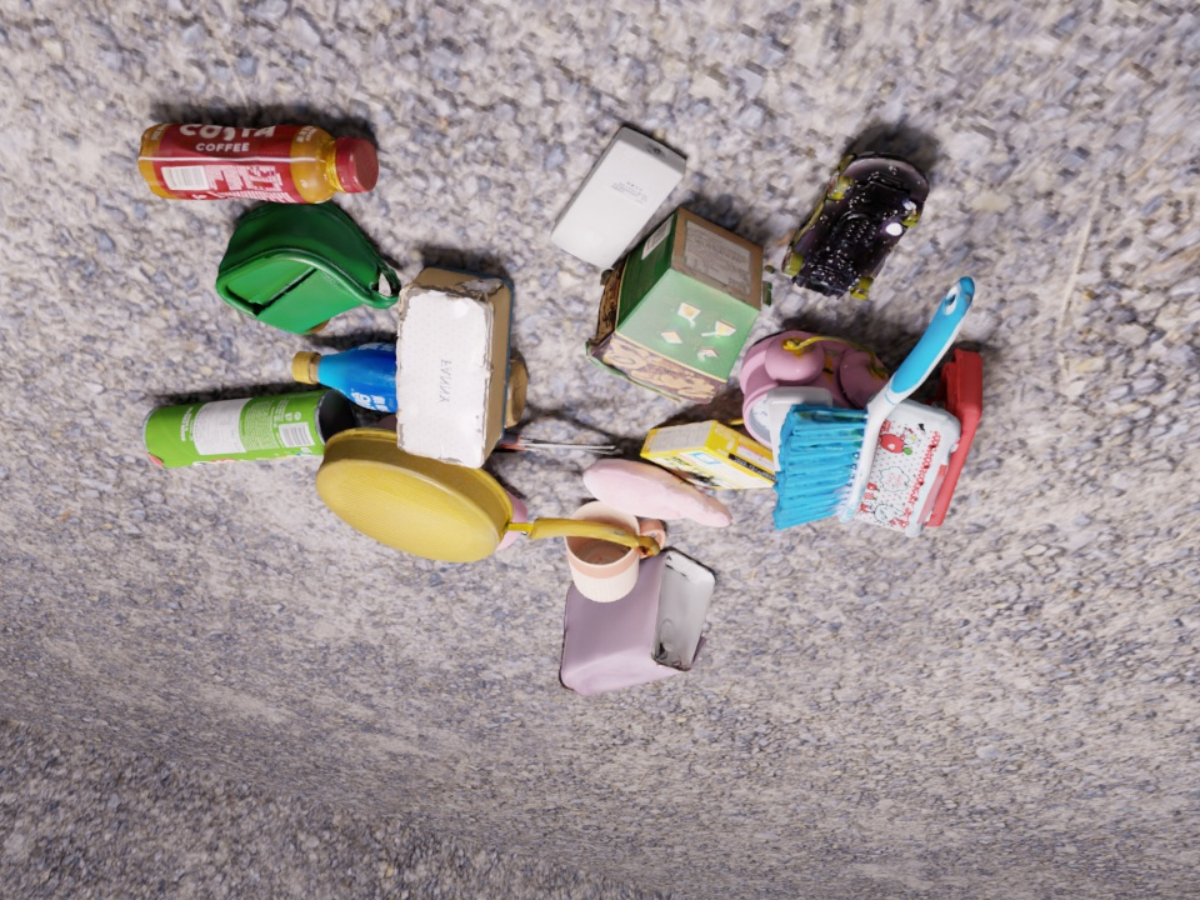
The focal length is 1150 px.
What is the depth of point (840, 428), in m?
0.87
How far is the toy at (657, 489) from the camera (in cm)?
117.7
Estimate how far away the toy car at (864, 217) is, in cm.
84.1
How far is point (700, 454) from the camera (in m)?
1.09
